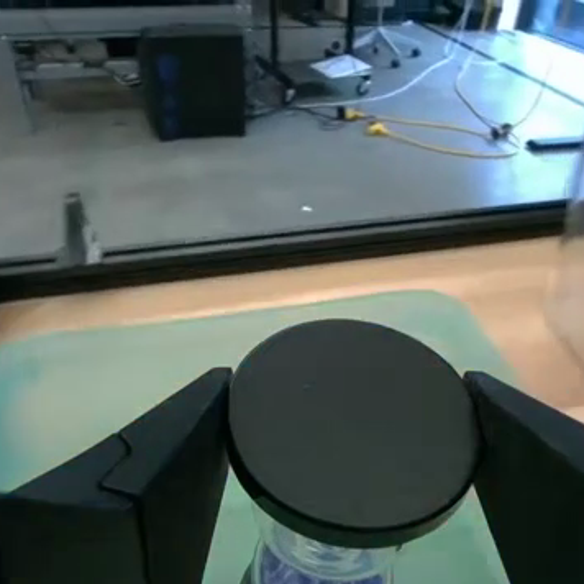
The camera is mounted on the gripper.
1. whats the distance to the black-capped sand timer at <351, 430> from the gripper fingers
1.8 cm.
